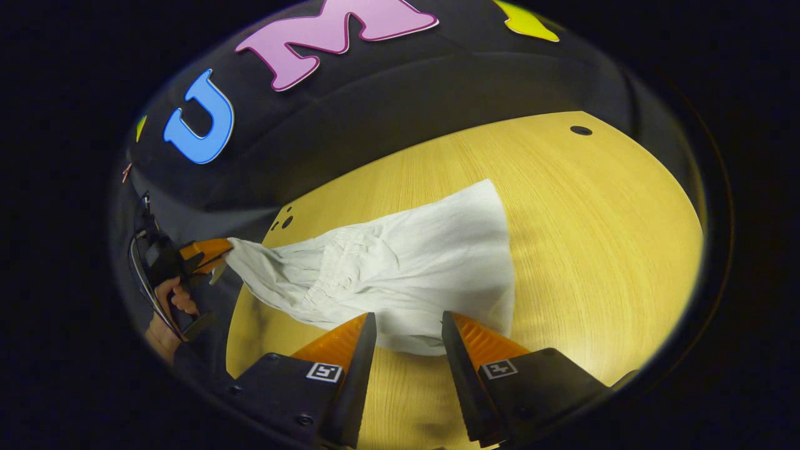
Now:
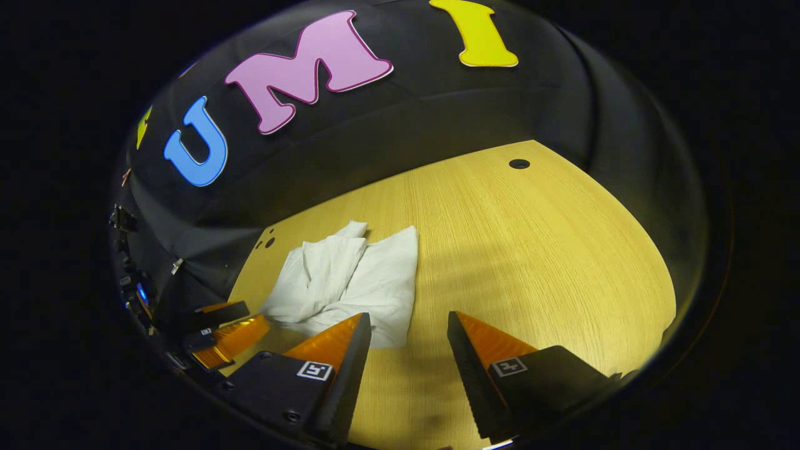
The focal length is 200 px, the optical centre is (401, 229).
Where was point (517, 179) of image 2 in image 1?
[585, 144]
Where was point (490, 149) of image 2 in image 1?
[542, 115]
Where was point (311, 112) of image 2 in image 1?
[339, 63]
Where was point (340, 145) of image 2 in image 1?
[374, 101]
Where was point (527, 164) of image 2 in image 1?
[589, 131]
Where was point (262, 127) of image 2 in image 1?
[277, 84]
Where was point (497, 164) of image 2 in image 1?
[558, 129]
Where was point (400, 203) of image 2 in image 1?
[457, 164]
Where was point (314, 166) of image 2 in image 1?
[342, 126]
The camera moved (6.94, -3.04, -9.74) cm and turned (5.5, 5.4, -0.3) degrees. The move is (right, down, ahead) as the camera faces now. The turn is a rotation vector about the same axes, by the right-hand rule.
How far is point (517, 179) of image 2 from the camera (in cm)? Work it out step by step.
Match in image 1: (585, 144)
Lens distortion: too large to triangulate
Depth by eye ≈ 35.9 cm
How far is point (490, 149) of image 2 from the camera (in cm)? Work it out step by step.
Match in image 1: (542, 115)
Lens distortion: too large to triangulate
Depth by eye ≈ 49.0 cm
